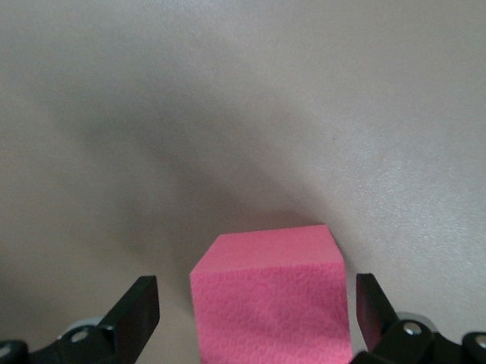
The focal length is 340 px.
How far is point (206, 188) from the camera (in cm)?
18.5
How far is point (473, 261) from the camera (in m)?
0.18
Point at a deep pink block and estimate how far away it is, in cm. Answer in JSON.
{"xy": [269, 287], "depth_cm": 12.5}
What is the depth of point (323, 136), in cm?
18.1
